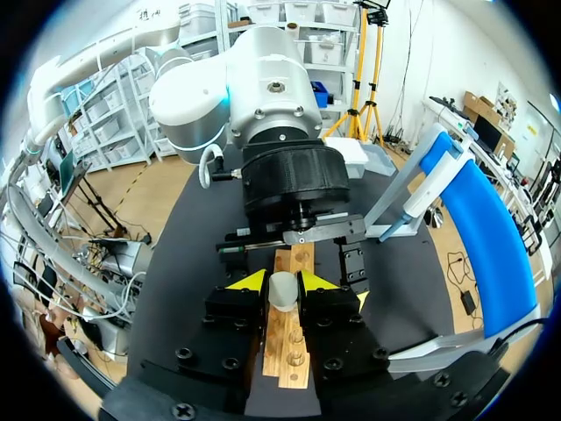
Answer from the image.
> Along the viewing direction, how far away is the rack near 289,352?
~6.9 in.
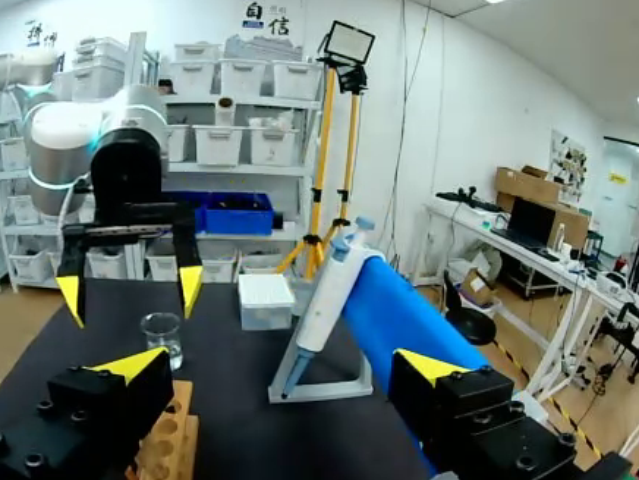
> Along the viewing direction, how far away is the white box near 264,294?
~23.9 in.
